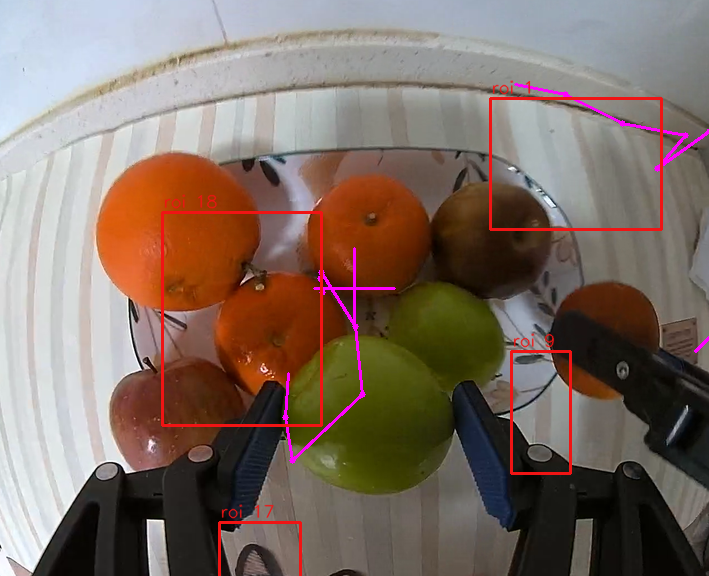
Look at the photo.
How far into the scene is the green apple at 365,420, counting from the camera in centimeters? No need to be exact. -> 9 cm
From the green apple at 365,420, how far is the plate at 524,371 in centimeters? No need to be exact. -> 14 cm
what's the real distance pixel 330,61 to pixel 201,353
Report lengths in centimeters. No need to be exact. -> 21 cm
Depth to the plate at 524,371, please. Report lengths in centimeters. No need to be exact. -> 18 cm
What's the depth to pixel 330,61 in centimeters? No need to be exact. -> 20 cm
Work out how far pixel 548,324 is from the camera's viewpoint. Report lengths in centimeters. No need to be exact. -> 19 cm
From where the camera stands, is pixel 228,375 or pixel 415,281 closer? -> pixel 228,375
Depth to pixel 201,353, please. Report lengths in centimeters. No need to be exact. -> 19 cm
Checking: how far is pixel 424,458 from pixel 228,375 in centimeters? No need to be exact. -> 9 cm
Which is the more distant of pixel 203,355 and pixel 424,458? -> pixel 203,355
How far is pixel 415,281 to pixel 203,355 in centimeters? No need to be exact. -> 13 cm
